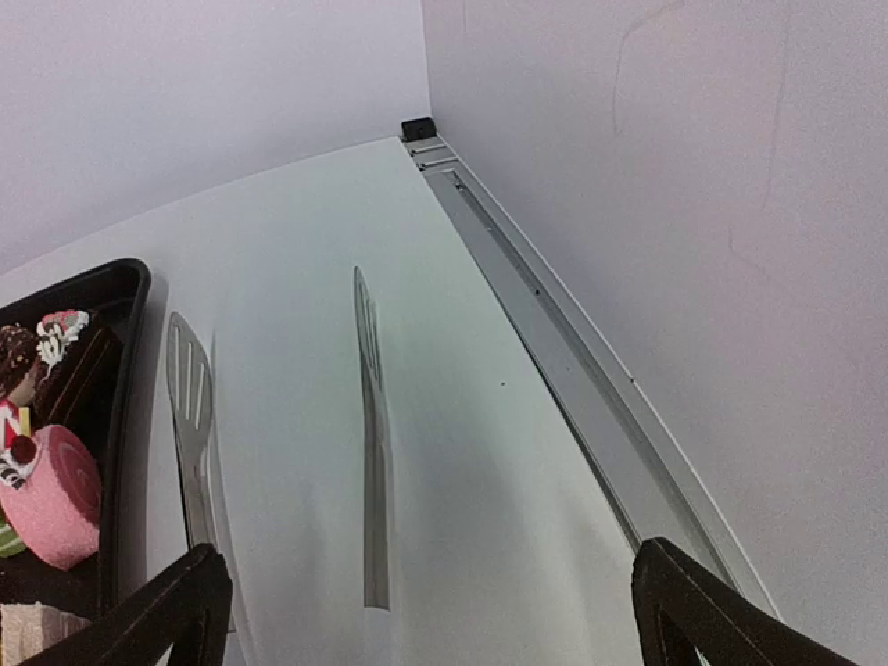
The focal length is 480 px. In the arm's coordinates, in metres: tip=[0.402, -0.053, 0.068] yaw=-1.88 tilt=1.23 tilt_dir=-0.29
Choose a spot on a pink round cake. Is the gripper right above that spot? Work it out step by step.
Pink round cake: at (53, 509)
Where the gripper would land: (448, 625)
Gap right in the image ≈ -0.156 m
Gap up in the image ≈ 0.023 m
Image right, in the arm's axes = (cos(yaw), sin(yaw)) = (cos(-1.88), sin(-1.88)) = (-0.304, -0.953)
Image up, in the arm's axes = (-sin(yaw), cos(yaw)) = (0.953, -0.304)
Move = gap right × image right + gap up × image up = -0.156 × (-0.304, -0.953) + 0.023 × (0.953, -0.304) = (0.069, 0.142) m
Goal = tip + move = (0.402, -0.053) + (0.069, 0.142) = (0.471, 0.089) m
Distance to move = √(0.069² + 0.142²) = 0.158 m
Lined up (within 0.02 m)? 0.158 ≥ 0.02, so no
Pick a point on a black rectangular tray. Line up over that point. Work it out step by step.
Black rectangular tray: at (113, 290)
Where the gripper would land: (448, 625)
Gap right in the image ≈ -0.221 m
Gap up in the image ≈ 0.190 m
Image right, in the arm's axes = (cos(yaw), sin(yaw)) = (cos(-1.88), sin(-1.88)) = (-0.304, -0.953)
Image up, in the arm's axes = (-sin(yaw), cos(yaw)) = (0.953, -0.304)
Move = gap right × image right + gap up × image up = -0.221 × (-0.304, -0.953) + 0.190 × (0.953, -0.304) = (0.248, 0.153) m
Goal = tip + move = (0.402, -0.053) + (0.248, 0.153) = (0.650, 0.100) m
Distance to move = √(0.248² + 0.153²) = 0.291 m
Lined up already (within 0.02 m)? 0.291 ≥ 0.02, so no
